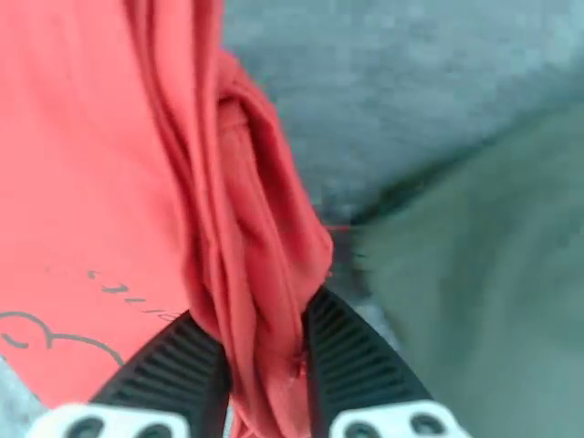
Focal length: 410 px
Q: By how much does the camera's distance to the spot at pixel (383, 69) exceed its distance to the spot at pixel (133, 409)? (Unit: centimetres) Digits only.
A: 6.7
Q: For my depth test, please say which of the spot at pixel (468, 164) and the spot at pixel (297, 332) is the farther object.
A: spot at pixel (468, 164)
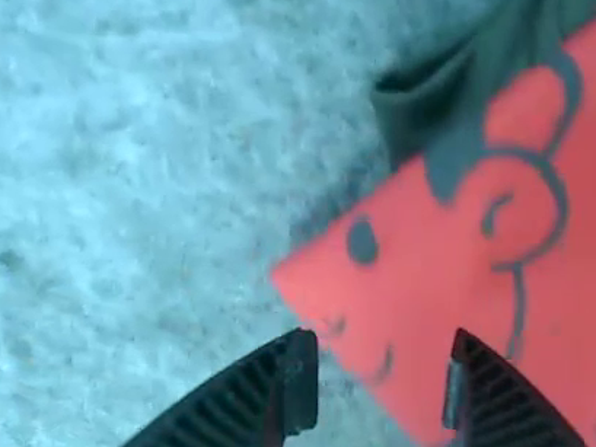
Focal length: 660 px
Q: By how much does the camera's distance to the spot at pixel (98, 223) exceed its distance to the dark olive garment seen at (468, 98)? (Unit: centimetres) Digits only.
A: 4.2
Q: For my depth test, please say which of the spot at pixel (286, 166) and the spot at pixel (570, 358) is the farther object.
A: spot at pixel (286, 166)
